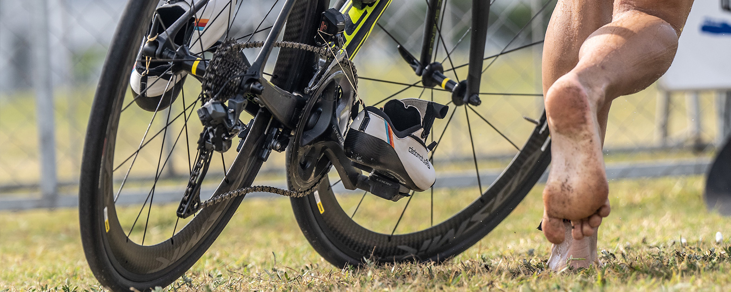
[request] Could you estimate how far the white cycling shoe seen at (395, 141) is from the camera? Round it.
[reply] 153 centimeters
